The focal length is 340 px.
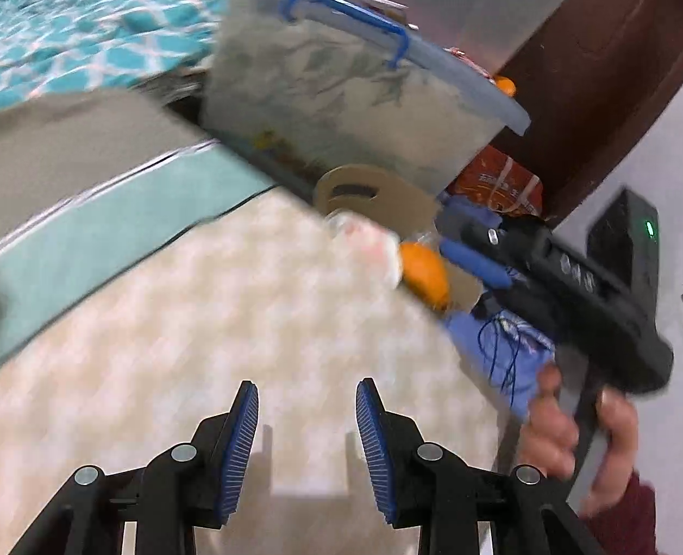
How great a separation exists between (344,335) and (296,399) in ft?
0.18

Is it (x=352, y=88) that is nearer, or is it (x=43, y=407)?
(x=43, y=407)

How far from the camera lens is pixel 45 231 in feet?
0.52

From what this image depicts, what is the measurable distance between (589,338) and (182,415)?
227mm

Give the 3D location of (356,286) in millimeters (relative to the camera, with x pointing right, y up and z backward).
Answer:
(11, -6, -238)

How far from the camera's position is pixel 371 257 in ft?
0.91

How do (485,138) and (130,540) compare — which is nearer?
(130,540)

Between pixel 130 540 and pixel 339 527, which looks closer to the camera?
pixel 130 540

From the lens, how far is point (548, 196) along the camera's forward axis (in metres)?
1.01

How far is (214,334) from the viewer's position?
0.564 feet

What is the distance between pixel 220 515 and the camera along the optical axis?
55 mm

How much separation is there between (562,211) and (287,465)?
121.9 cm

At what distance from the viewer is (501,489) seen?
0.06m

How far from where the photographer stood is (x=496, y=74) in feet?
1.19

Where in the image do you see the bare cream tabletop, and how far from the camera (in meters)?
(188, 316), 0.171 meters

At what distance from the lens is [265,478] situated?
0.446ft

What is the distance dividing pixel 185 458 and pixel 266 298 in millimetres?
139

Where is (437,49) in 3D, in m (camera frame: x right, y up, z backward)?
(0.107, 0.246, -0.285)
